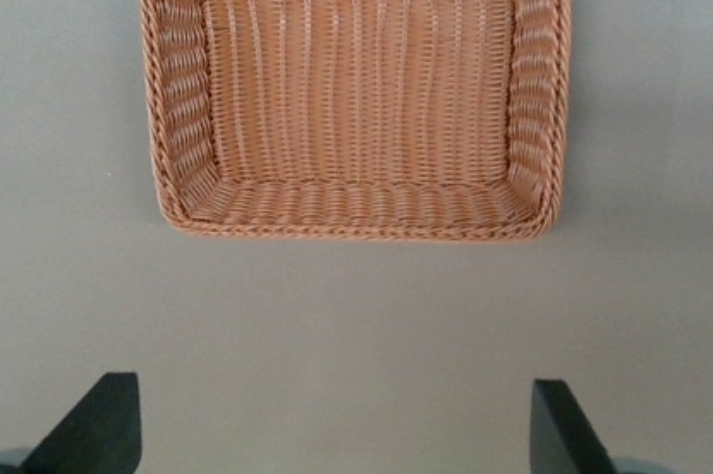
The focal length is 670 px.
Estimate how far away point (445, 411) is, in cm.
67.6
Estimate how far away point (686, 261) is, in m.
0.632
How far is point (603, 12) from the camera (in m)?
0.583
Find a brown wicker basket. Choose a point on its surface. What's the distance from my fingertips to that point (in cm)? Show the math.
Where the fingertips would meet: at (336, 415), depth ~ 16.4 cm
Brown wicker basket: at (347, 88), depth ~ 60.1 cm
Ahead = object depth - fingertip depth = 60.1 - 16.4 = 43.7 cm
Right of the fingertips ~ -1.7 cm
Down from the fingertips ~ -13.0 cm
Distance = sqrt(ahead**2 + right**2 + down**2) = sqrt(43.7**2 + (-1.7)**2 + (-13.0)**2) = 45.6 cm
